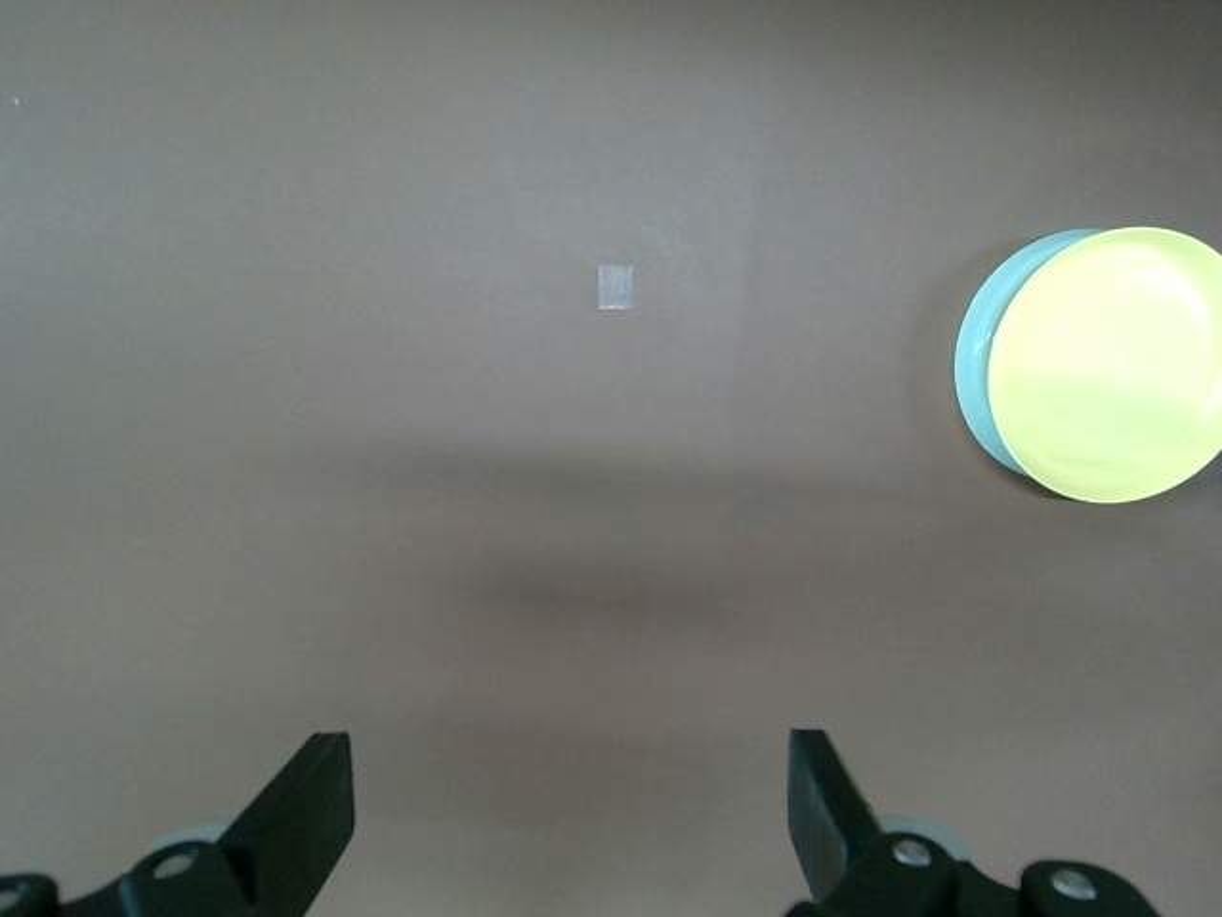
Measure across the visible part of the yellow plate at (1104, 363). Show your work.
Real span ≈ 18.4 cm
Edges: (1105, 232), (1105, 501)
Apparent span = 501 - 232 = 269 px
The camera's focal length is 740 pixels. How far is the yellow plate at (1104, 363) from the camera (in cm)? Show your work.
Depth = focal length · real span / apparent span = 740 · 18.4 / 269 = 50.6 cm
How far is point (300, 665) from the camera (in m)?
0.570
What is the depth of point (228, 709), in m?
0.576
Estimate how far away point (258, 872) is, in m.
0.114
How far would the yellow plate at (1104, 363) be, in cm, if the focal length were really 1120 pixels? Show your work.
Depth = focal length · real span / apparent span = 1120 · 18.4 / 269 = 76.6 cm
